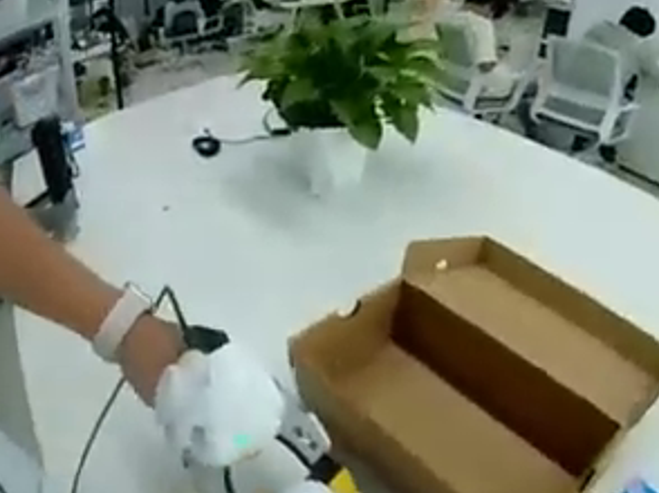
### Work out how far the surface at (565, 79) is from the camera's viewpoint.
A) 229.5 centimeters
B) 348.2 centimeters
A

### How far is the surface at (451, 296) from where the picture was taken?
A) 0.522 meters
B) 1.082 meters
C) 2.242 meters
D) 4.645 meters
A

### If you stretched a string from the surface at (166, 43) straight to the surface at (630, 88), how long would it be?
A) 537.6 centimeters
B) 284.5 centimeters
A

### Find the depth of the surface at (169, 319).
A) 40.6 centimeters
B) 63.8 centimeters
B

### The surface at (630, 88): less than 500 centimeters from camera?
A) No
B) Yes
B

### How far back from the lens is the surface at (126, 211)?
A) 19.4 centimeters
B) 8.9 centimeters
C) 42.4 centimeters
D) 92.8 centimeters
D

